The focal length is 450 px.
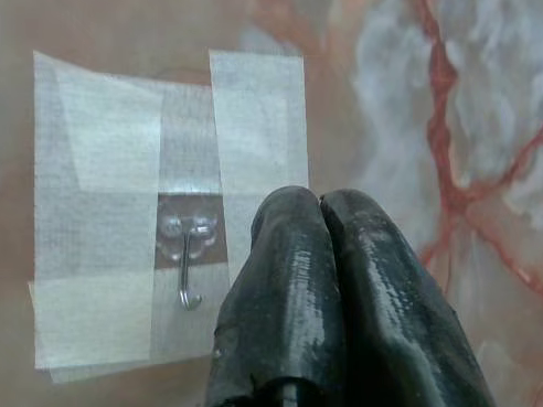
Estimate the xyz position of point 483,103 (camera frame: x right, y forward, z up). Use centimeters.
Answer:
(9.6, 19.9, 4.6)

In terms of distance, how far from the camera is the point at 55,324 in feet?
0.429

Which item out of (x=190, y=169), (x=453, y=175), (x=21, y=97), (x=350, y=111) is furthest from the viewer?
(x=453, y=175)

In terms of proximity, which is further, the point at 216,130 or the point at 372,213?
the point at 216,130

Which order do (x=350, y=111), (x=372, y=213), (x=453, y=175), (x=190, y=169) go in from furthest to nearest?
(x=453, y=175) > (x=350, y=111) > (x=190, y=169) > (x=372, y=213)

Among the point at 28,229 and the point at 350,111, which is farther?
the point at 350,111

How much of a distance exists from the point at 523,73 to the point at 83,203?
7.82 inches

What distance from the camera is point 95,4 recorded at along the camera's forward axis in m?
0.123

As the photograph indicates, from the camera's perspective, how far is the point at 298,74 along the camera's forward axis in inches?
6.13

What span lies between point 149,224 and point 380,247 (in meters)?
0.089

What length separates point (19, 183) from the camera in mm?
121

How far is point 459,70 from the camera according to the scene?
0.622ft

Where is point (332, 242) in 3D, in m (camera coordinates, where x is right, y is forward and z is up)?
(0.010, 0.076, -0.007)

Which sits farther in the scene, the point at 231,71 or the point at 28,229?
the point at 231,71

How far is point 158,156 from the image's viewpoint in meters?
0.137

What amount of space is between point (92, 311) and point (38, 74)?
70 millimetres

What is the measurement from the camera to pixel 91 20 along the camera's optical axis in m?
0.123

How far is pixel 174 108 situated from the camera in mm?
137

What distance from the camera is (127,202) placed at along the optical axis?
13.4 centimetres

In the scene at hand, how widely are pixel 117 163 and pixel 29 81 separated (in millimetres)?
32

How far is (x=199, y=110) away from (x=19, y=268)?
0.070 meters

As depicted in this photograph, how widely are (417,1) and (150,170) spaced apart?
0.124 metres

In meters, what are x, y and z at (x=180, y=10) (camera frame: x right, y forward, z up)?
(-0.028, 0.134, 0.059)
